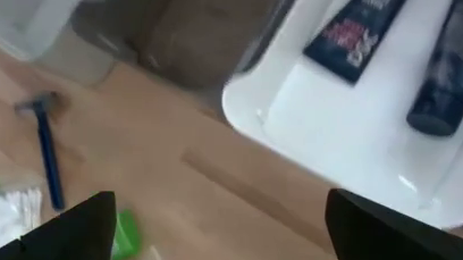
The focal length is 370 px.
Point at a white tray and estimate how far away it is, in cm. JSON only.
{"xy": [330, 123], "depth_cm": 26.8}
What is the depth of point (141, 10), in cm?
32.9
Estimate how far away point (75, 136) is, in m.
0.35
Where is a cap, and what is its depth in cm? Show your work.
Pixel: (439, 108)
Edges: (426, 134), (447, 90)
Span in pixels = sqrt((447 - 426)^2 + (134 - 90)^2) = 49 px
Real span ≈ 2.9 cm
Depth = focal length * real span / span in pixels = 370 * 2.9 / 49 = 21.9 cm
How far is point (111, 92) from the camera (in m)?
0.34
